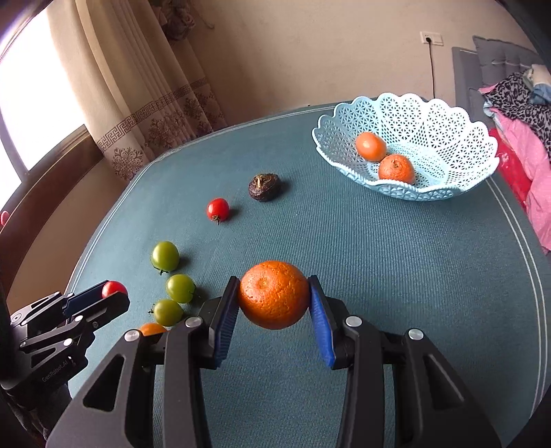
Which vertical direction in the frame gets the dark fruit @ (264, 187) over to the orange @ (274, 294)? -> down
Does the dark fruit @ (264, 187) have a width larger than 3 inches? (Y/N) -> N
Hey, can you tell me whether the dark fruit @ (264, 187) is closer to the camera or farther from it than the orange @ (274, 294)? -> farther
